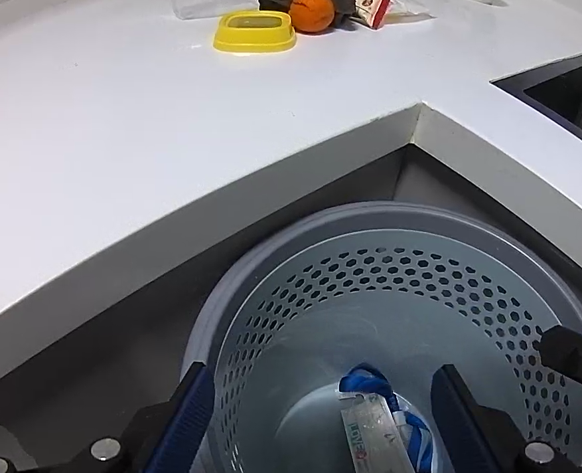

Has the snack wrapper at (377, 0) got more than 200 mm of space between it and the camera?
yep
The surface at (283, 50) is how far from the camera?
313 mm
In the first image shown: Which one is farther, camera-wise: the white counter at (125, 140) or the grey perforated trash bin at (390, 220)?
the grey perforated trash bin
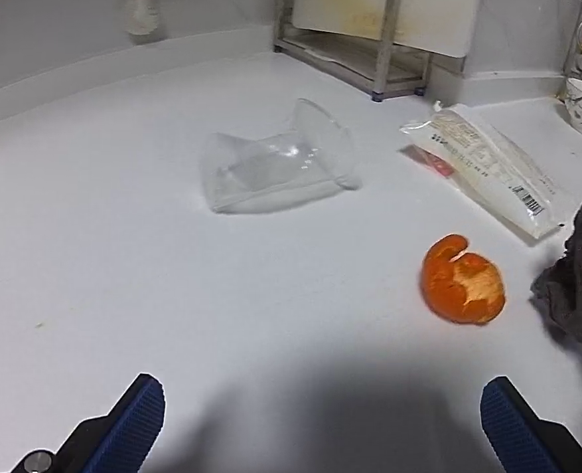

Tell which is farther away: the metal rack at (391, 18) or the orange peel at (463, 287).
the metal rack
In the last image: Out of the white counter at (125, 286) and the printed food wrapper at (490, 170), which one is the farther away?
the printed food wrapper
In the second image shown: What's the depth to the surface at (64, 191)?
278 mm
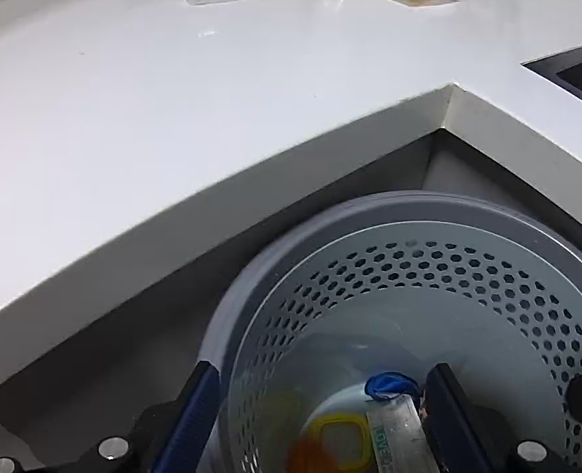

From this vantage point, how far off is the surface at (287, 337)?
274 mm
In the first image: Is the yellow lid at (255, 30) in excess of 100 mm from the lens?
yep
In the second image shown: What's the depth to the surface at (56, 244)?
233 mm
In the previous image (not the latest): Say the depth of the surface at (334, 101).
412 mm
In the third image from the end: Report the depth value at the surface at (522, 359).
277 mm
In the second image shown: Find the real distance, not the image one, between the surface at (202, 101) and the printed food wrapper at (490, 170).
287 mm
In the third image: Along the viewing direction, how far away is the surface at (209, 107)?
208 mm
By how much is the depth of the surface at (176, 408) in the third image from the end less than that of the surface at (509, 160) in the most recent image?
140 mm
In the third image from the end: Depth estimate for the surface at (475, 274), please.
291 mm
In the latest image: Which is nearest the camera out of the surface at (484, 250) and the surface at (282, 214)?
the surface at (282, 214)
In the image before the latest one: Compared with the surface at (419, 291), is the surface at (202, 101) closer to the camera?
nope
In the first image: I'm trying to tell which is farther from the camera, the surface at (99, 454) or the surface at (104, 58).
the surface at (104, 58)
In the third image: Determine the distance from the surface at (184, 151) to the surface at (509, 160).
192 mm
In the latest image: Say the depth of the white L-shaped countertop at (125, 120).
204 mm
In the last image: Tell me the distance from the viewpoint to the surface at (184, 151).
182 mm
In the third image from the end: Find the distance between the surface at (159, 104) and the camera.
247 mm
